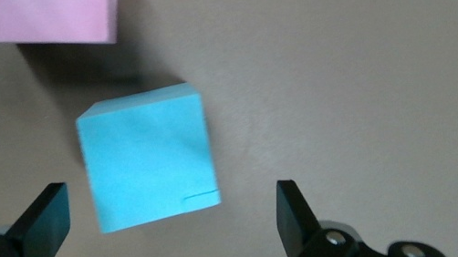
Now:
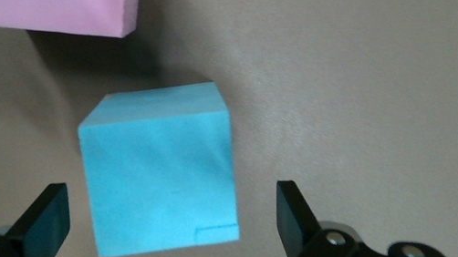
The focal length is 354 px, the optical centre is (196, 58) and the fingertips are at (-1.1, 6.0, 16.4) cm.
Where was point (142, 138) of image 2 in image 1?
[131, 123]
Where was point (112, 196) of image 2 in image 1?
[109, 176]
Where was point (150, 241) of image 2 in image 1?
[145, 213]
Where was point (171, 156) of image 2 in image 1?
[156, 136]
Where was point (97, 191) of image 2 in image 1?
[95, 174]
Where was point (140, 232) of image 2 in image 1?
[135, 207]
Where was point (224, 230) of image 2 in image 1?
[206, 196]
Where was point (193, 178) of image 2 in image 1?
[176, 153]
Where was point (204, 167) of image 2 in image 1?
[184, 143]
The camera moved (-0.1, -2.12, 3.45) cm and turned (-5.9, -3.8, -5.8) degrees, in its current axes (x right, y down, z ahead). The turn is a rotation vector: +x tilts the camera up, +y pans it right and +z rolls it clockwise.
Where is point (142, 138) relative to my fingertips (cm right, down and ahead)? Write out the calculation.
Match in image 1: (131, 123)
Lens distortion: small
With the camera's turn undone = (131, 123) rotated by (5.9, 3.8, 5.8) degrees = (151, 80)
Shift in y = 80 − 138 = -58 px
Pixels from centre = 80 − 58 = 22 px
Depth = (focal length × move down − pixels from centre × move ahead) ÷ shift = (354 × (-2.12) − 22 × 3.45) ÷ (-58) = (-750.48 − 75.9) ÷ (-58) = -826.38 ÷ (-58) = 14.2 cm
Right of the camera = (x − centre x) × depth ÷ focal length = (142 − 196) × 14.2 ÷ 354 = -2.2 cm
Down from the camera = (y − centre y) × depth ÷ focal length = (138 − 58) × 14.2 ÷ 354 = 3.2 cm
From the fingertips = (right, down, depth) − fingertips = (-2.2, 3.2, 14.2) − (-1.1, 6.0, 16.4) = (-1.1, -2.8, -2.2) cm
If I closed now, would that point be between the fingertips? no
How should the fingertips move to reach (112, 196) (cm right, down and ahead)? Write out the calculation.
Match in image 1: (109, 176)
Lens distortion: small
With the camera's turn undone = (109, 176) rotated by (5.9, 3.8, 5.8) degrees = (126, 128)
Shift in y = 128 − 196 = -68 px
Pixels from centre = 128 − 58 = 70 px
Depth = (focal length × move down − pixels from centre × move ahead) ÷ shift = (354 × (-2.12) − 70 × 3.45) ÷ (-68) = (-750.48 − 241.5) ÷ (-68) = -991.98 ÷ (-68) = 14.6 cm
Right of the camera = (x − centre x) × depth ÷ focal length = (112 − 196) × 14.6 ÷ 354 = -3.5 cm
Down from the camera = (y − centre y) × depth ÷ focal length = (196 − 58) × 14.6 ÷ 354 = 5.7 cm
From the fingertips = (right, down, depth) − fingertips = (-3.5, 5.7, 14.6) − (-1.1, 6.0, 16.4) = (-2.4, -0.3, -1.8) cm
If I closed now, would that point be between the fingertips? maybe
